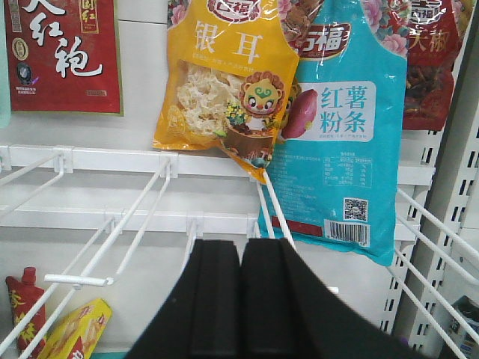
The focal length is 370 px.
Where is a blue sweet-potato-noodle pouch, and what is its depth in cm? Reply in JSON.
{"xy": [340, 134], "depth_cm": 44.7}
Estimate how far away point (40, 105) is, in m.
0.48
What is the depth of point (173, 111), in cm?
49.8
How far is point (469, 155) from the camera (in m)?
0.59
